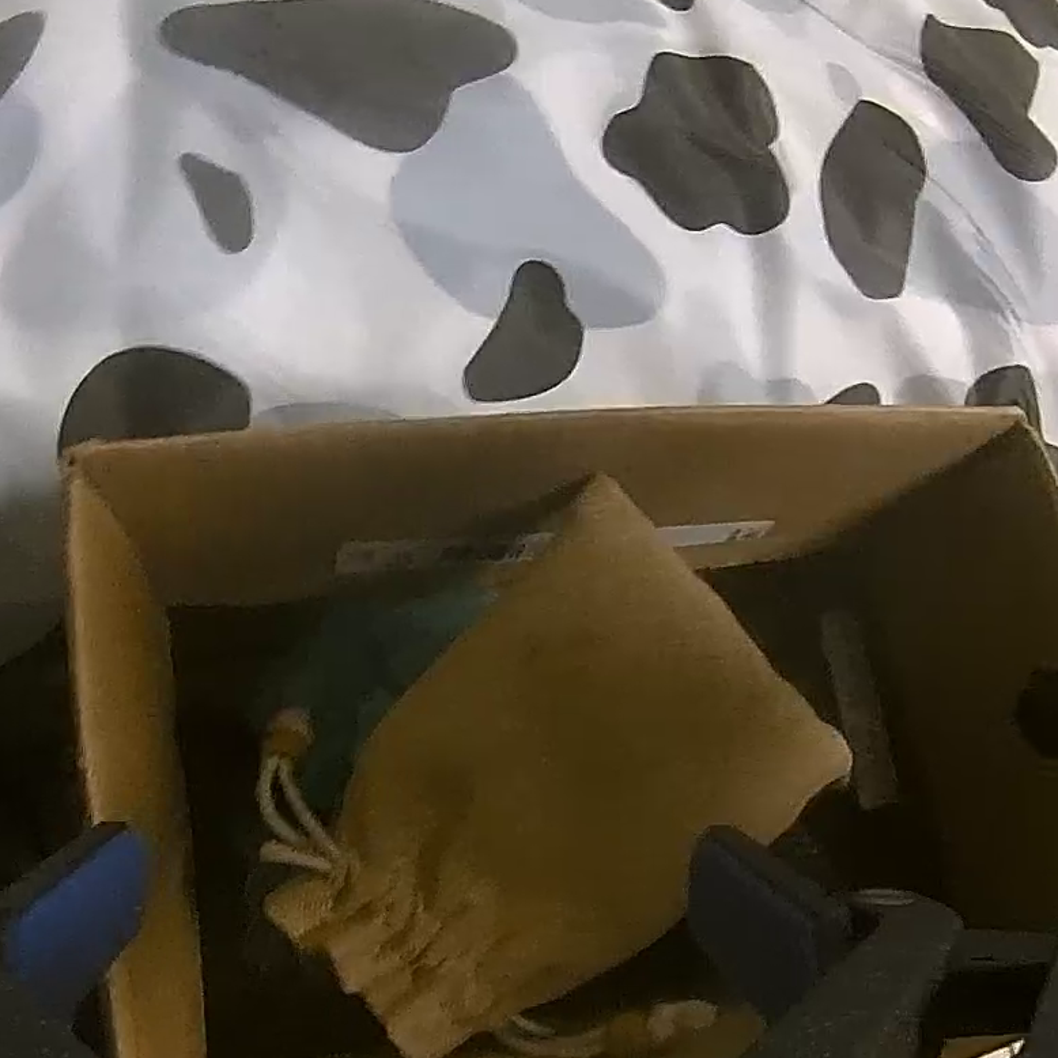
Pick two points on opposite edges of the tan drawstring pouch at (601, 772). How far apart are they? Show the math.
Actual span ≈ 12.4 cm
Edges: (350, 992), (751, 642)
Span in pixels = √((751 − 350)² + (992 − 642)²) = 532 px
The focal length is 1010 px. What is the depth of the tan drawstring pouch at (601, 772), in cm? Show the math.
Depth = focal length × actual span / span in pixels = 1010 × 12.4 / 532 = 23.5 cm
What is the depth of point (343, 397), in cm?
26.1
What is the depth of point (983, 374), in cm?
31.0
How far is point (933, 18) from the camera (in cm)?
32.3
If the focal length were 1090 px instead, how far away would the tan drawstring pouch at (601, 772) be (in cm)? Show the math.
Depth = focal length × actual span / span in pixels = 1090 × 12.4 / 532 = 25.4 cm
